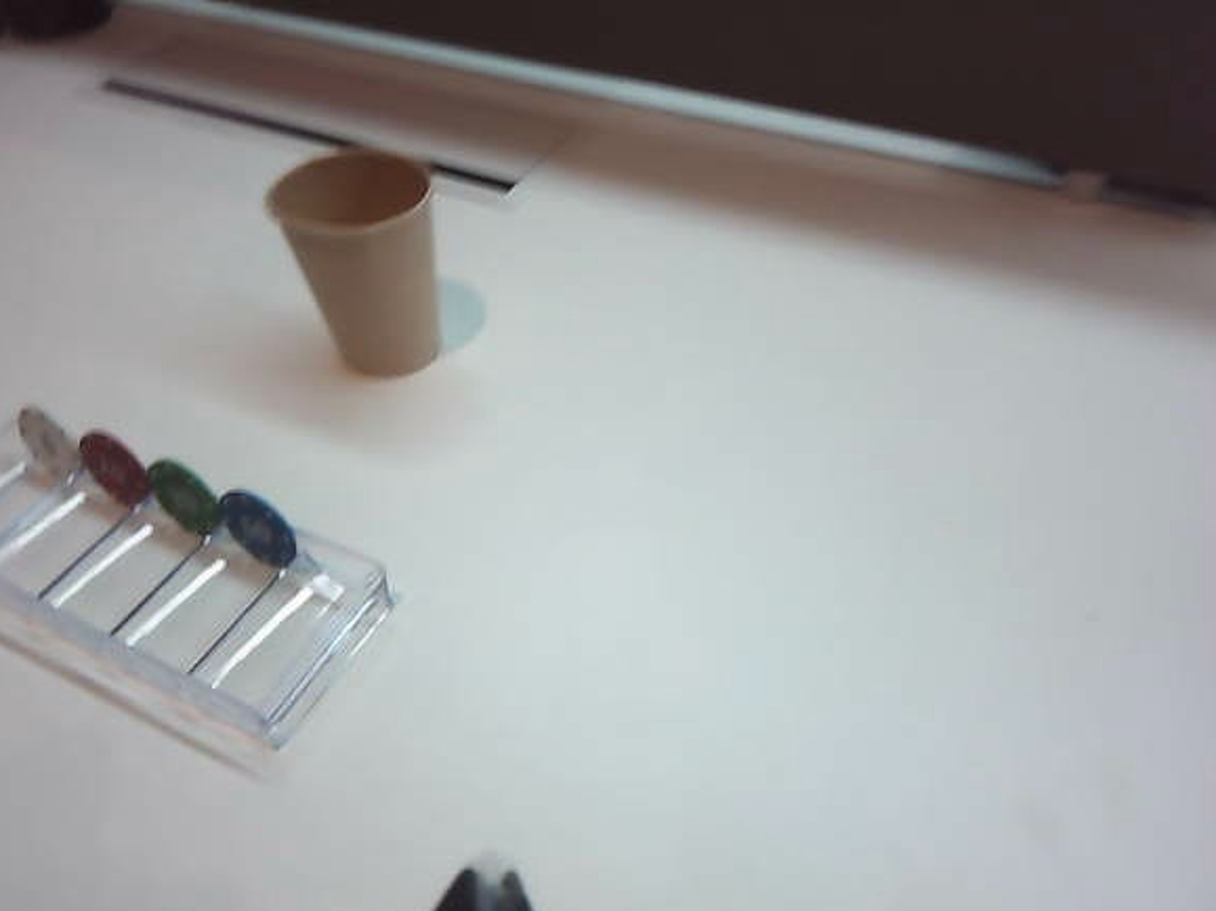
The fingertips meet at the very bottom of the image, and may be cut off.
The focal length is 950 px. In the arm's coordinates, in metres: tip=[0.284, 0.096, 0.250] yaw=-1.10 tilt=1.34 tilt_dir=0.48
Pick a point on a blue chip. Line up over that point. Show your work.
Blue chip: pixel (255, 527)
Where the gripper would land: below the picture
Error right in the picture ≈ -0.133 m
Error up in the picture ≈ 0.225 m
Picture right, in the arm's axes = (cos(yaw), sin(yaw)) = (cos(-1.10), sin(-1.10)) = (0.454, -0.891)
Picture up, in the arm's axes = (-sin(yaw), cos(yaw)) = (0.891, 0.454)
Move = error right × picture right + error up × picture up = -0.133 × (0.454, -0.891) + 0.225 × (0.891, 0.454) = (0.140, 0.221) m
Goal = tip + move = (0.284, 0.096) + (0.140, 0.221) = (0.424, 0.317) m
Distance to move = √(0.140² + 0.221²) = 0.262 m
Lined up before the move (within 0.02 m)? 0.262 ≥ 0.02, so no
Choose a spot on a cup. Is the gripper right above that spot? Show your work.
Cup: pixel (360, 261)
Where the gripper would land: below the picture
Error right in the picture ≈ -0.099 m
Error up in the picture ≈ 0.333 m
Picture right, in the arm's axes = (cos(yaw), sin(yaw)) = (cos(-1.10), sin(-1.10)) = (0.454, -0.891)
Picture up, in the arm's axes = (-sin(yaw), cos(yaw)) = (0.891, 0.454)
Move = error right × picture right + error up × picture up = -0.099 × (0.454, -0.891) + 0.333 × (0.891, 0.454) = (0.252, 0.239) m
Goal = tip + move = (0.284, 0.096) + (0.252, 0.239) = (0.536, 0.335) m
Distance to move = √(0.252² + 0.239²) = 0.347 m
Lined up (within 0.02 m)? 0.347 ≥ 0.02, so no
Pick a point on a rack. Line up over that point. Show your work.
Rack: pixel (148, 599)
Where the gripper would land: below the picture
Error right in the picture ≈ -0.175 m
Error up in the picture ≈ 0.203 m
Picture right, in the arm's axes = (cos(yaw), sin(yaw)) = (cos(-1.10), sin(-1.10)) = (0.454, -0.891)
Picture up, in the arm's axes = (-sin(yaw), cos(yaw)) = (0.891, 0.454)
Move = error right × picture right + error up × picture up = -0.175 × (0.454, -0.891) + 0.203 × (0.891, 0.454) = (0.101, 0.248) m
Goal = tip + move = (0.284, 0.096) + (0.101, 0.248) = (0.385, 0.344) m
Distance to move = √(0.101² + 0.248²) = 0.268 m
Lined up before the move (within 0.02 m)? 0.268 ≥ 0.02, so no
